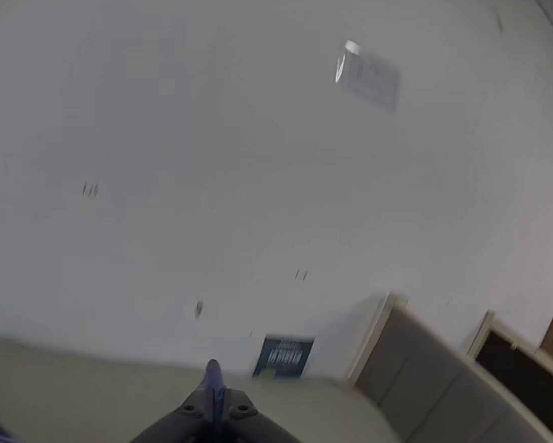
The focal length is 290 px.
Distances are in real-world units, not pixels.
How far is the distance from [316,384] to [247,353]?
0.878 feet

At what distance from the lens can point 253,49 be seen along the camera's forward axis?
68.6 cm

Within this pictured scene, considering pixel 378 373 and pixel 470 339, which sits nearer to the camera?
pixel 378 373

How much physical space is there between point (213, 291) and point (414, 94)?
0.905 meters

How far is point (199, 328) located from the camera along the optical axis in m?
0.763

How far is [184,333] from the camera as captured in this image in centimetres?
75.0

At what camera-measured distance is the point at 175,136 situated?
0.663m

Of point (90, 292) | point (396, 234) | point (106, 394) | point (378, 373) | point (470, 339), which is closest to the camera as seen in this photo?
point (106, 394)

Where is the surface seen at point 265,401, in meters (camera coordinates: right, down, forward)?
(-0.016, 0.501, 0.696)

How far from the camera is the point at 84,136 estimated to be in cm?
58.8

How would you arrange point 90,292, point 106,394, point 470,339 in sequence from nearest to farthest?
point 106,394 < point 90,292 < point 470,339

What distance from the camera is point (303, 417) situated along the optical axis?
0.651 m

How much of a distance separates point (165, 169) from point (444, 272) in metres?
1.078

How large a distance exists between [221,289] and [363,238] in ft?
1.517

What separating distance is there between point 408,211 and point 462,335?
83.1 cm

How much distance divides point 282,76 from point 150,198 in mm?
472

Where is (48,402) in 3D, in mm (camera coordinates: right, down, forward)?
(-499, 389, 400)

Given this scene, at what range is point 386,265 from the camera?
0.929m

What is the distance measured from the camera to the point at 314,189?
800 mm

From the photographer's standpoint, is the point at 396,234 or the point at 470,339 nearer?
the point at 396,234

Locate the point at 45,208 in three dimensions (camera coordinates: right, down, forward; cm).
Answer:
(-58.7, -5.9, 57.6)

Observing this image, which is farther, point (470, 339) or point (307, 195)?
point (470, 339)

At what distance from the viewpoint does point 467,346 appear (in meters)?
1.256
